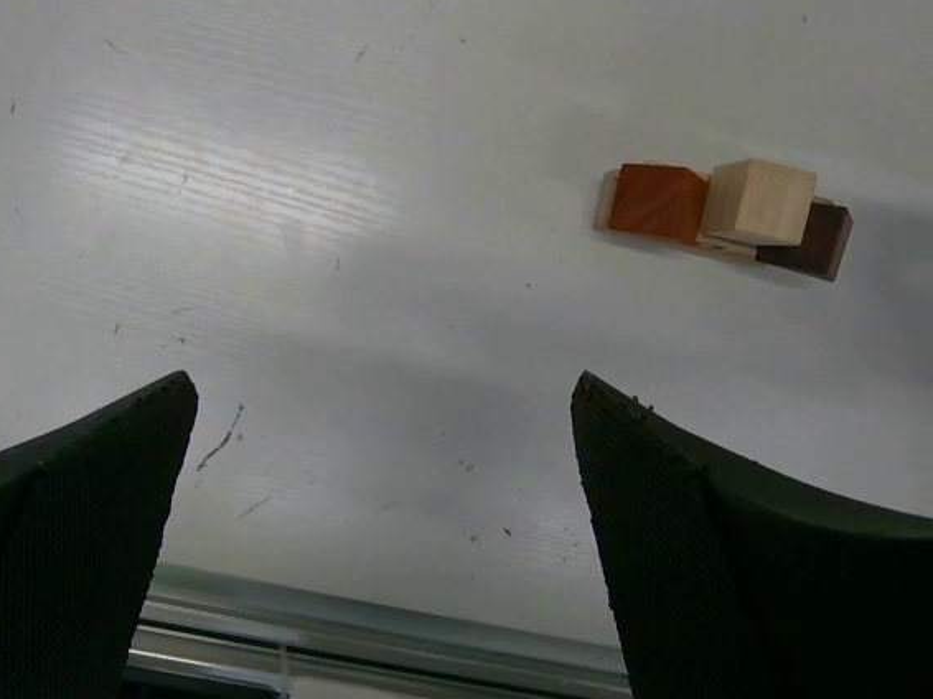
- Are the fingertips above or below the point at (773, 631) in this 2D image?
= above
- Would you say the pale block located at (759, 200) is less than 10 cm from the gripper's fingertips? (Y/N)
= N
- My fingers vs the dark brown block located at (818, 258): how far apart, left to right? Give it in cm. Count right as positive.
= +18.3
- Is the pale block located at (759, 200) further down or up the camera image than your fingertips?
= up
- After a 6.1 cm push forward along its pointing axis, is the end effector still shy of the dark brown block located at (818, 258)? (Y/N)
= Y
